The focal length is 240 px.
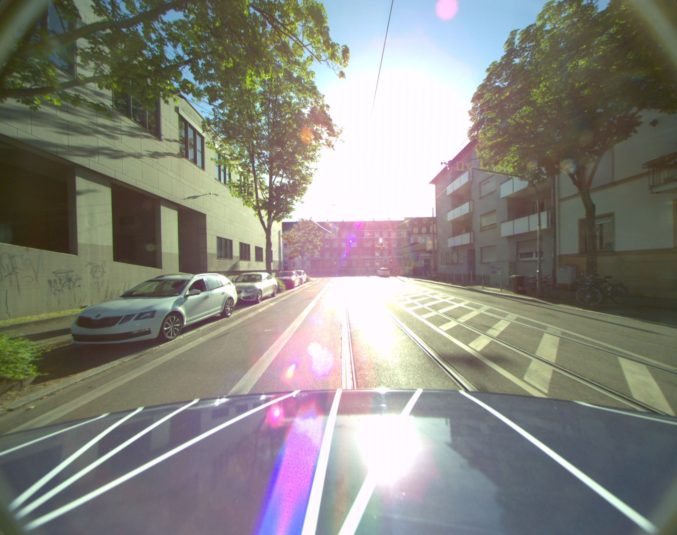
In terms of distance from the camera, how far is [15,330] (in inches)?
227

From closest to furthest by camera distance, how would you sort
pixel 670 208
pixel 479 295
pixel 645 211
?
pixel 670 208, pixel 645 211, pixel 479 295

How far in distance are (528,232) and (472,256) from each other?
26.9 feet

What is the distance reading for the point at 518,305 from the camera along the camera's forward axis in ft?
33.8

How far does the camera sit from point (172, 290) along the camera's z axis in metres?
6.98

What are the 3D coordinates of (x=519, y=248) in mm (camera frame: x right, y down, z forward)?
(12371, -1488, 16381)

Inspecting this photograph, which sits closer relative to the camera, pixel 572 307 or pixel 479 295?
pixel 572 307

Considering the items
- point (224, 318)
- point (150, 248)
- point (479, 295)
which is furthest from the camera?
point (150, 248)

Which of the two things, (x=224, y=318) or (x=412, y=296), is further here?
(x=412, y=296)

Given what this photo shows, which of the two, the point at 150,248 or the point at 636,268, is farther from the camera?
the point at 150,248

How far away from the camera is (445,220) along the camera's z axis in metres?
27.8

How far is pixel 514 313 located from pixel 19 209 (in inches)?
901

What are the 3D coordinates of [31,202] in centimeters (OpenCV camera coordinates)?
(-1596, -351, 1233)

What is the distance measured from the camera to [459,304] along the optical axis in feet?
34.5

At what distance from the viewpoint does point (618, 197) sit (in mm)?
10346

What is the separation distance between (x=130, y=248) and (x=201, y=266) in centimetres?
521

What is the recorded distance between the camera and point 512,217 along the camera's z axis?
1722cm

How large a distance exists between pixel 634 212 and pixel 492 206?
9.64 metres

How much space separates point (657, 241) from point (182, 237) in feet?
79.4

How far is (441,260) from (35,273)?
31024mm

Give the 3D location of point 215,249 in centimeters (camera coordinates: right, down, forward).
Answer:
(-903, -148, 1721)

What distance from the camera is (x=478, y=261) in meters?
21.2

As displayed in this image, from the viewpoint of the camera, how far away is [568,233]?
12688mm
